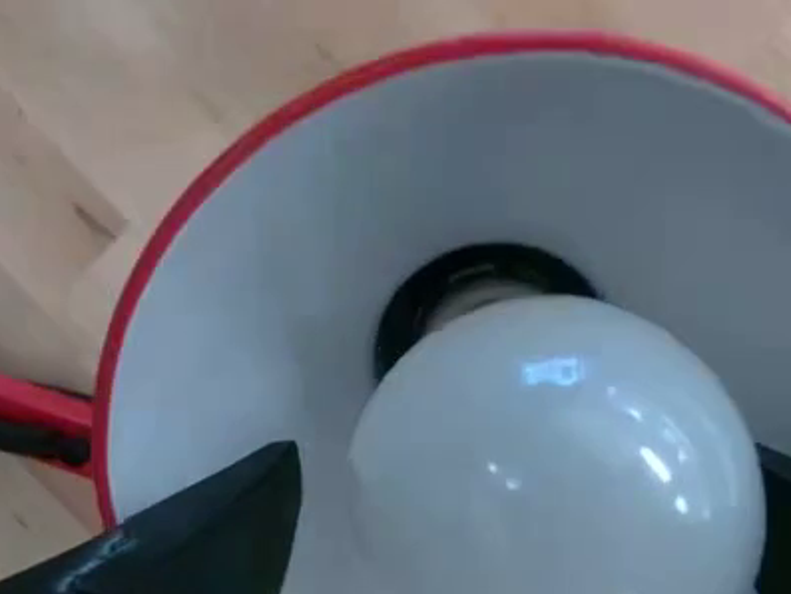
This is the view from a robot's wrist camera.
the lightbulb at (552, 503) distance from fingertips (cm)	2.5
